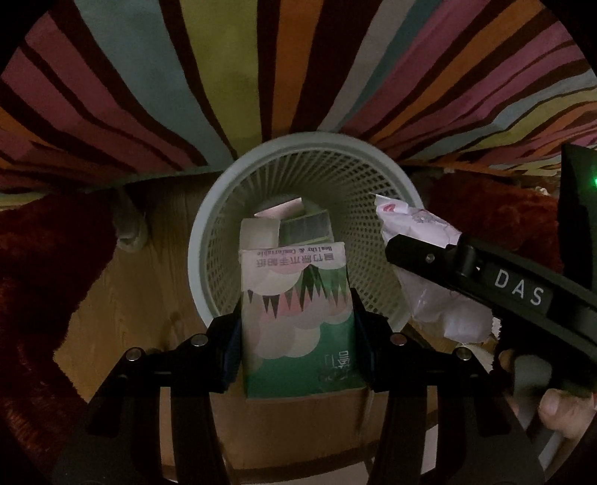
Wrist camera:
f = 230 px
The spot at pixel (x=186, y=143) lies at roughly 17.3 centimetres from the camera.
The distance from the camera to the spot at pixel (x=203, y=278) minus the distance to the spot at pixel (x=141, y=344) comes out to -20.4 centimetres.
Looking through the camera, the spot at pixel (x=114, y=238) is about 24.3 centimetres away.
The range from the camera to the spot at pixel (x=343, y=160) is 23.0 centimetres.
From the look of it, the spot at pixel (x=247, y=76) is 9.6 centimetres from the camera.
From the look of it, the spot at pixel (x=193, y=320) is 42.2 centimetres from the camera.
